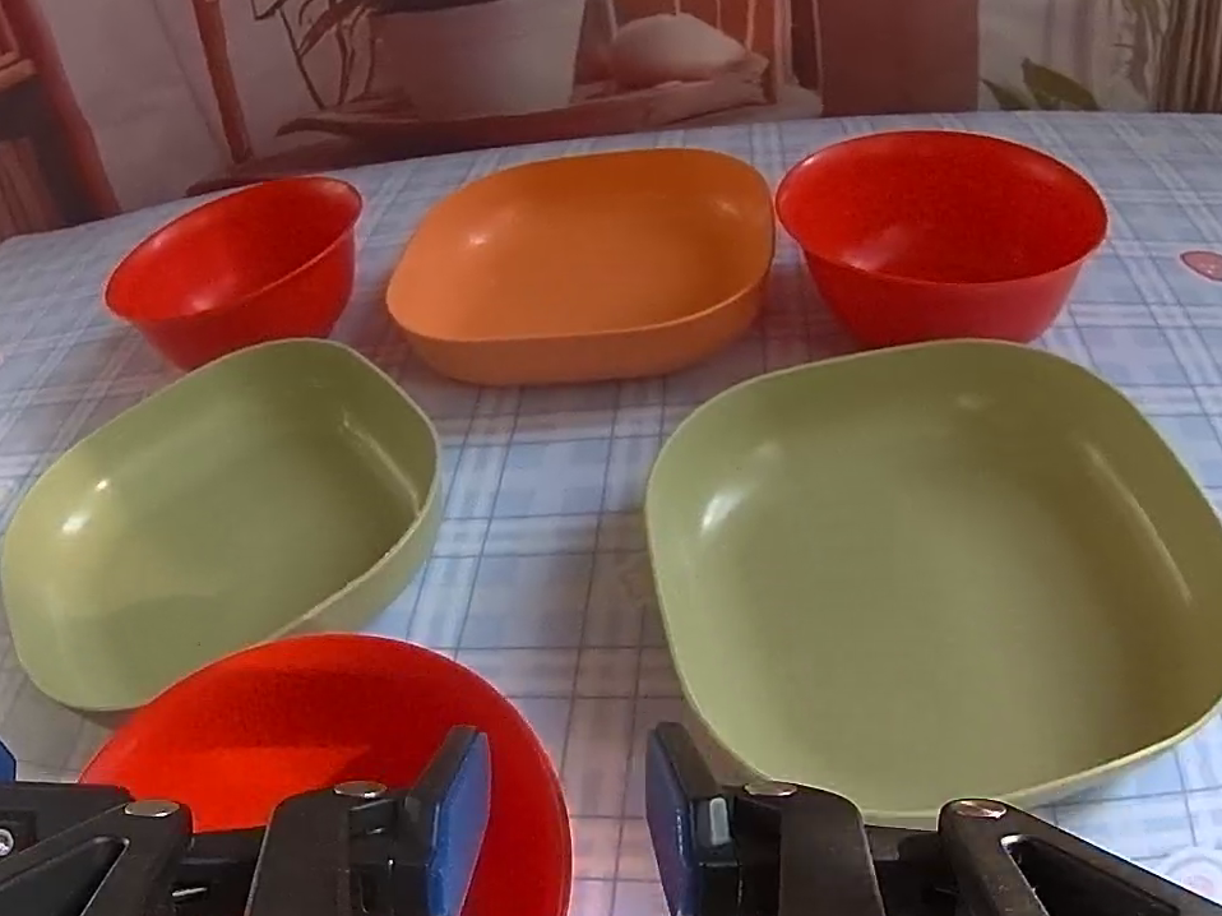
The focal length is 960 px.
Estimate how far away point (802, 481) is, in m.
0.27
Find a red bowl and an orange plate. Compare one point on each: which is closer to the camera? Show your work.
Red bowl: pixel (925, 231), depth ~ 33.7 cm
Orange plate: pixel (592, 265), depth ~ 39.0 cm
Comparison: 33.7 < 39.0
Answer: red bowl
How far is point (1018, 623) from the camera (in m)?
0.23
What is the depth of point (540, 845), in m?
0.16
